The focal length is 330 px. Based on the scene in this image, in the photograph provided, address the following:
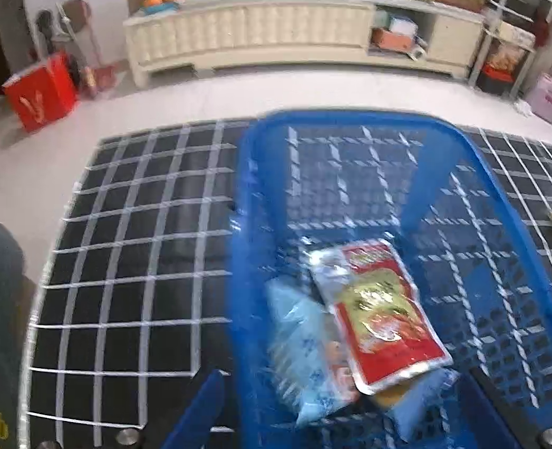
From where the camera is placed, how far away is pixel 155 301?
28.5 cm

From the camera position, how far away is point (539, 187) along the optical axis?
0.363 m

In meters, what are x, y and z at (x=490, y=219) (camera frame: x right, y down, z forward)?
(0.144, -0.008, 0.186)

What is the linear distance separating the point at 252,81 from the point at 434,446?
1.483m

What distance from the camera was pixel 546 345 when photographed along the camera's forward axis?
0.122m

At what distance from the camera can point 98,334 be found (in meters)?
0.267

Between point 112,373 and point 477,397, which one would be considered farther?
point 112,373

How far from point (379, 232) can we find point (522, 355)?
0.193 meters

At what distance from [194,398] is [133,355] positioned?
209 millimetres

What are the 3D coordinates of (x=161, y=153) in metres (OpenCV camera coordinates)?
(-0.158, -0.099, 0.417)

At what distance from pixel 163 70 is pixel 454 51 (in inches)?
59.59

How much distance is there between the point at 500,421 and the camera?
59mm

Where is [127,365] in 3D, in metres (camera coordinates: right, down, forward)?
(-0.139, 0.117, 0.248)

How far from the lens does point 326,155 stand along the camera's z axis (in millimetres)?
255

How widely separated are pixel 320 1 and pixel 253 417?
1.526m

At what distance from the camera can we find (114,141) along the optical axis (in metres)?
0.452

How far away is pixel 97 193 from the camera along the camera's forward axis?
0.383 meters

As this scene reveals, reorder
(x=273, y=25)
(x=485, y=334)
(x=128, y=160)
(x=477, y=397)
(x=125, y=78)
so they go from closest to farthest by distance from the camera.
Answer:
(x=477, y=397), (x=485, y=334), (x=128, y=160), (x=273, y=25), (x=125, y=78)

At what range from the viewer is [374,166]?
264 mm

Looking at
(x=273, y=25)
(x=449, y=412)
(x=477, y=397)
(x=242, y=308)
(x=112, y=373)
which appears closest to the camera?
(x=477, y=397)

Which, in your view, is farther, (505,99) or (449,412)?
(505,99)

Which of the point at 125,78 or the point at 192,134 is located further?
the point at 125,78

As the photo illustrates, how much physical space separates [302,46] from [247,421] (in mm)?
1571
